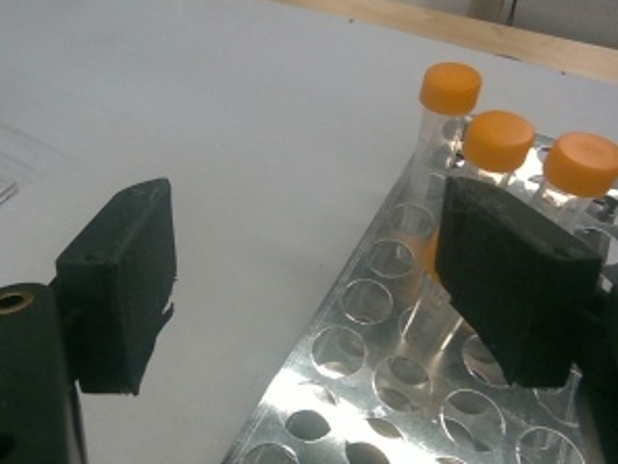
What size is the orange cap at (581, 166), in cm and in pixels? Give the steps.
True span ≈ 2.1 cm
Endpoints: (569, 193), (597, 135)
Apparent span = √((597 − 569)² + (193 − 135)²) = 64 px
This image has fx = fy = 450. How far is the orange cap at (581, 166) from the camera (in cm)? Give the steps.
Distance = focal length × true span / apparent span = 450 × 2.1 / 64 = 14.8 cm
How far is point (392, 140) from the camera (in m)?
0.339
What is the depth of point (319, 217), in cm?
29.3
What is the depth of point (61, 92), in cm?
39.6
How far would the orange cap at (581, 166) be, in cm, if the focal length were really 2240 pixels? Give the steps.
Distance = focal length × true span / apparent span = 2240 × 2.1 / 64 = 73.5 cm
